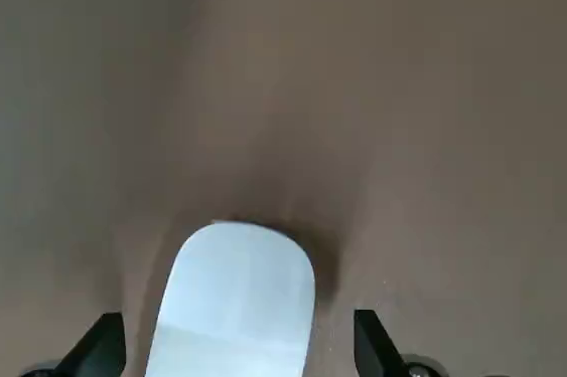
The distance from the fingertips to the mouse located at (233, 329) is 0.7 cm.
